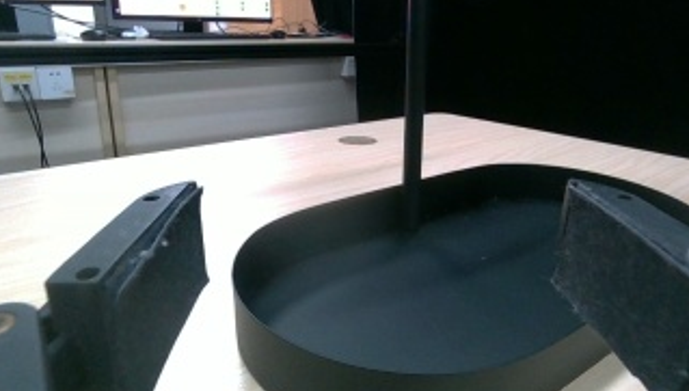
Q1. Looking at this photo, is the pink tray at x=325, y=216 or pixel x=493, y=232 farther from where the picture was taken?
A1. pink tray not visible

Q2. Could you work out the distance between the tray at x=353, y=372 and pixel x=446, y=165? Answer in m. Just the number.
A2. 0.363

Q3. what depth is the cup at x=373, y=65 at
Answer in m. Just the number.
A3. no cup visible

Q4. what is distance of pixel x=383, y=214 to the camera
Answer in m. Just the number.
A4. 0.317

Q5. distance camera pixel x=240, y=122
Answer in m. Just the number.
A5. 1.608

